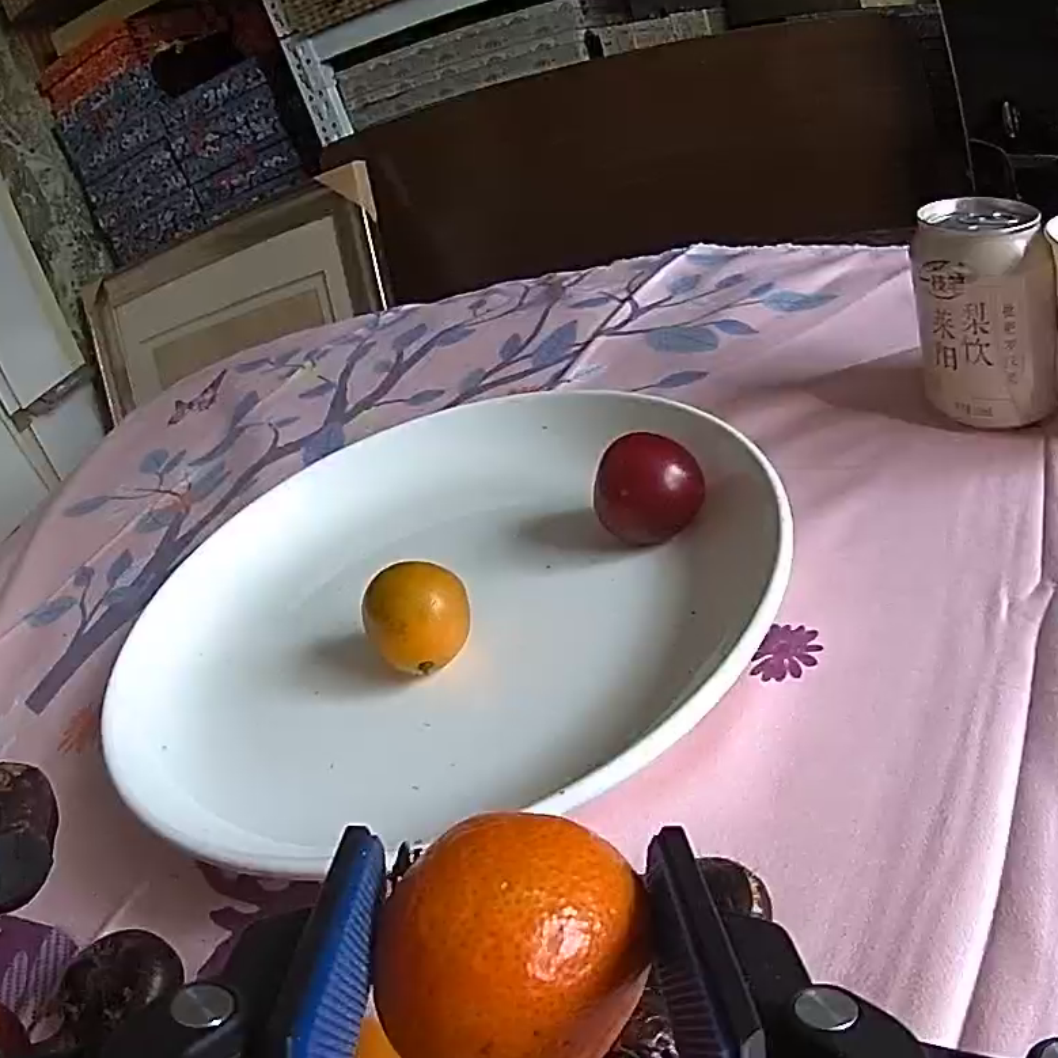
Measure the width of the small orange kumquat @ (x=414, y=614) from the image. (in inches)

1.5 inches

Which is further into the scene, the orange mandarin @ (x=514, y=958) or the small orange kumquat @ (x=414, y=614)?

the small orange kumquat

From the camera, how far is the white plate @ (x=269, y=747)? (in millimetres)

285 millimetres

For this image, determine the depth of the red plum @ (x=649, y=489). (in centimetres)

28.9 centimetres

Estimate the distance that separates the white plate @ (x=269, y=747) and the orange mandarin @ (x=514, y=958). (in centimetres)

20.5 centimetres

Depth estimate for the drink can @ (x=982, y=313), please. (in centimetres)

27.4 centimetres

